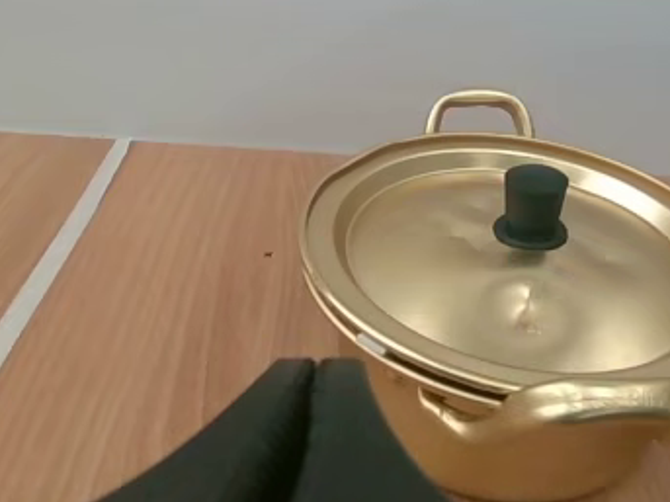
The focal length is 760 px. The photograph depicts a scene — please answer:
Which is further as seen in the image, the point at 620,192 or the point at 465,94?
the point at 465,94

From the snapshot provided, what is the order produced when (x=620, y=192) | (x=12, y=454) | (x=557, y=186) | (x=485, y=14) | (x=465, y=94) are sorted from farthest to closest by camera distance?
(x=485, y=14), (x=465, y=94), (x=620, y=192), (x=12, y=454), (x=557, y=186)

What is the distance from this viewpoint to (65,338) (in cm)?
34.0

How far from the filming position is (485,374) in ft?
0.722

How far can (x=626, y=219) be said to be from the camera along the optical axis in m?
0.304

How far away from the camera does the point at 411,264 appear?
0.889ft

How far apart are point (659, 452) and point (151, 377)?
20.6cm

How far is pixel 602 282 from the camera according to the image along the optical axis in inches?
10.27

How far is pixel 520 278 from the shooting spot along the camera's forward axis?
261 millimetres

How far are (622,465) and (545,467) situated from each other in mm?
34

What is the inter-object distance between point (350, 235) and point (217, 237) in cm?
13.8

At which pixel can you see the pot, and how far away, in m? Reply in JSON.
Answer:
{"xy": [528, 325], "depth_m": 0.246}

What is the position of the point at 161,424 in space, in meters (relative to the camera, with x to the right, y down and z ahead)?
(-0.066, 0.066, 0.302)

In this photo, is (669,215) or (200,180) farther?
(200,180)

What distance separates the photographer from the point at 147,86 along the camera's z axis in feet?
1.557

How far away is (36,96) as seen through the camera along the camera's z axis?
483 millimetres

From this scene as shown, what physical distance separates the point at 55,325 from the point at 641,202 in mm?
261

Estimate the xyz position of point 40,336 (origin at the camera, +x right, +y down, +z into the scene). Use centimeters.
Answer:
(-12.6, 3.6, 34.1)
